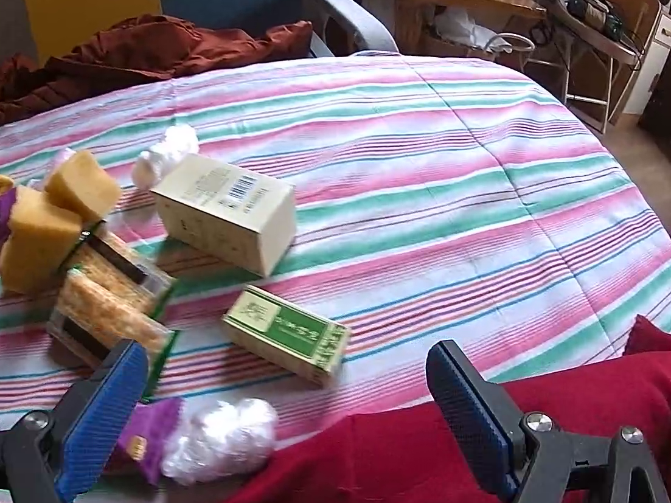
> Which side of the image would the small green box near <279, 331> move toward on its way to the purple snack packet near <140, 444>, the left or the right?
left
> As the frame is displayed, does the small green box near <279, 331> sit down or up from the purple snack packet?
up
